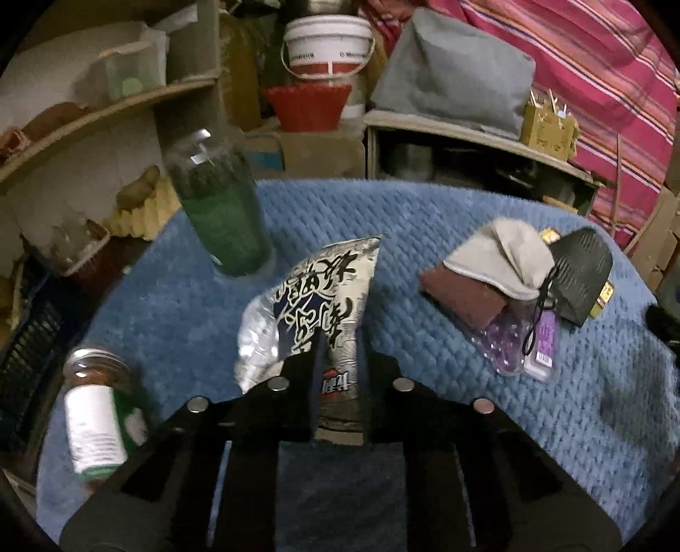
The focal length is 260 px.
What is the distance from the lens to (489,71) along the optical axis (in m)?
0.467

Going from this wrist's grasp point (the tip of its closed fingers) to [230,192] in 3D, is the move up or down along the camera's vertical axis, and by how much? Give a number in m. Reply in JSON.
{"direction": "up", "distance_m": 0.085}

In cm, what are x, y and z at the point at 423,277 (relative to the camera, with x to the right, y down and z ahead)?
(6.2, 0.5, 19.0)

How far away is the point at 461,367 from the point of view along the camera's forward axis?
15.6 centimetres

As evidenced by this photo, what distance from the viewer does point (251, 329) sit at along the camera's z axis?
0.497ft

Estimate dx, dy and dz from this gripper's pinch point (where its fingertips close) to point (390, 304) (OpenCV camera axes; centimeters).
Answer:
(3.9, -0.9, 6.8)

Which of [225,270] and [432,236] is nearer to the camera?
[225,270]

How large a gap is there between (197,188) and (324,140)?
1.554 feet

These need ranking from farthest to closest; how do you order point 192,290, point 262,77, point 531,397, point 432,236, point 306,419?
point 262,77 > point 432,236 > point 192,290 > point 531,397 > point 306,419

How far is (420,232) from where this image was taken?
0.849 ft

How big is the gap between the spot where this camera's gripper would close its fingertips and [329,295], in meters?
0.023

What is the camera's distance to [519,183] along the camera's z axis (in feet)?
1.964

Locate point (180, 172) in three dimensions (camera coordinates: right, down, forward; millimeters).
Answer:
(-98, -60, 132)

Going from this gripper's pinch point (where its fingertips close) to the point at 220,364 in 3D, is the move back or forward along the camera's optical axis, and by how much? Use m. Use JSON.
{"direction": "forward", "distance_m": 0.028}

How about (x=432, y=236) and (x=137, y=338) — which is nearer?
(x=137, y=338)

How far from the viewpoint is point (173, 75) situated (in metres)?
0.430

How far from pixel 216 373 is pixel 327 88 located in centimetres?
64.4

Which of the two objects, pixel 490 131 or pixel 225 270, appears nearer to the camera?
pixel 225 270

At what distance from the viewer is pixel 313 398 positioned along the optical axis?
7.6cm

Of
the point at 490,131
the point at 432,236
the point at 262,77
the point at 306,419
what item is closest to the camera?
the point at 306,419

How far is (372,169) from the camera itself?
681mm

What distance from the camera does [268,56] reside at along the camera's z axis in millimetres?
662

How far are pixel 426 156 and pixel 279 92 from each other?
454 mm

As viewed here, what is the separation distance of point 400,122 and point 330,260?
0.600 meters

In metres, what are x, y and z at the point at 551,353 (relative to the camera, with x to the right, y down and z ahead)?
(0.164, 0.064, 0.147)

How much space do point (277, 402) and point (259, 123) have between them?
33.49 inches

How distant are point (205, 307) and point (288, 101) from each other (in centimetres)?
57.1
